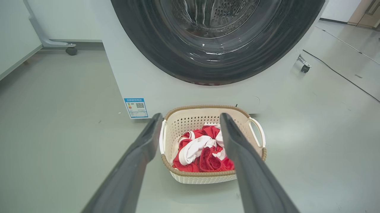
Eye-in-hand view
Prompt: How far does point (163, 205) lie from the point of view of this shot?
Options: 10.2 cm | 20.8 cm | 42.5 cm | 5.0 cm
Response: 42.5 cm

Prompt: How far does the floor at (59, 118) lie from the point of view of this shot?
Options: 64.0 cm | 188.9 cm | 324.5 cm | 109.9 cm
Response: 64.0 cm

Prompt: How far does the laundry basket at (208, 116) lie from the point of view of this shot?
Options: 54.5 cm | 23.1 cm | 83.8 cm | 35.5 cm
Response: 54.5 cm

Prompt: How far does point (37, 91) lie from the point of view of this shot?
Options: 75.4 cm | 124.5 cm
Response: 75.4 cm

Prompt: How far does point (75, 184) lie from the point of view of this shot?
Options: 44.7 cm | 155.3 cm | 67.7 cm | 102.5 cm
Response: 44.7 cm

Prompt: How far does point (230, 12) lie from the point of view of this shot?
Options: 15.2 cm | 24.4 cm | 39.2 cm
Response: 39.2 cm

